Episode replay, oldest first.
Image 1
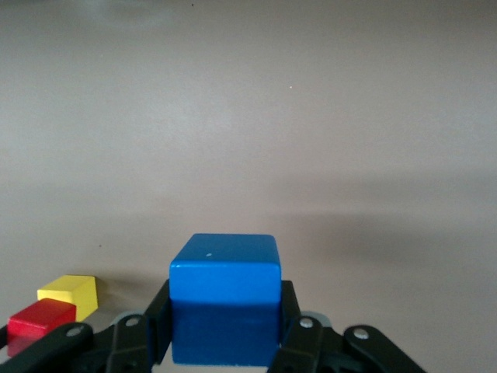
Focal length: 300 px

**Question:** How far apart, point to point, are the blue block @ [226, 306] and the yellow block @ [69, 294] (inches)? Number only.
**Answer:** 13.6

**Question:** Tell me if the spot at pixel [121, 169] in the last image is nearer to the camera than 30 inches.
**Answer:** yep

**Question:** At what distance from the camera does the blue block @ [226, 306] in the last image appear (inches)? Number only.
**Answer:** 5.2

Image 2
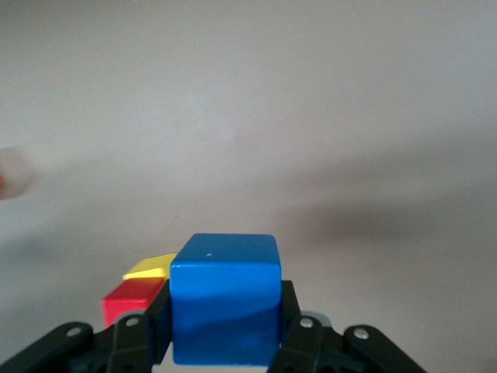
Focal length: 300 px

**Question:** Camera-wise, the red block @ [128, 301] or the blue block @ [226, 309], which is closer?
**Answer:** blue block

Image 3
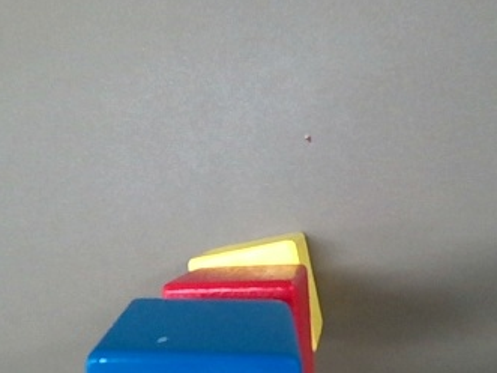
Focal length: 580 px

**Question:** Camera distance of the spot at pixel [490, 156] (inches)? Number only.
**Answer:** 11.2

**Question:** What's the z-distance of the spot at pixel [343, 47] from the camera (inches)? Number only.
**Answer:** 11.6

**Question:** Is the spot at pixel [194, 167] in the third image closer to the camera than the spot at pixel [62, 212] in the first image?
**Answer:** yep

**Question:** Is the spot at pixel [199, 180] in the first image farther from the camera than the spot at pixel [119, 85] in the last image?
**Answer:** yep

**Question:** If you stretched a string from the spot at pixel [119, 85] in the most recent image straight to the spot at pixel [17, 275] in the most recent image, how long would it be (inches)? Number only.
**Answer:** 4.9

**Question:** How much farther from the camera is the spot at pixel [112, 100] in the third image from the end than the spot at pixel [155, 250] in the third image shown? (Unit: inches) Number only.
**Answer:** 2.9

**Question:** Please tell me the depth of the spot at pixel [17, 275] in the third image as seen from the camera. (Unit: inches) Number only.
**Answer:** 12.9

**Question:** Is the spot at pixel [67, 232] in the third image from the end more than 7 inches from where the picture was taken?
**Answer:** yep

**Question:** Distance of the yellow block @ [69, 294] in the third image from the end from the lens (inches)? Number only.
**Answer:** 15.0

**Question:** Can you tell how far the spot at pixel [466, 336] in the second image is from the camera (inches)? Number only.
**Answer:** 13.8

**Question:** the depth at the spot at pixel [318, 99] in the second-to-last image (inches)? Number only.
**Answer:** 13.0

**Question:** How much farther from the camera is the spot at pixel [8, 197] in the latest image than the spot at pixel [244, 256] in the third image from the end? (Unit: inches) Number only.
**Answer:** 7.6

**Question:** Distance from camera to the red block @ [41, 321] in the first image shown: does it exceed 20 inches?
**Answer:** nope

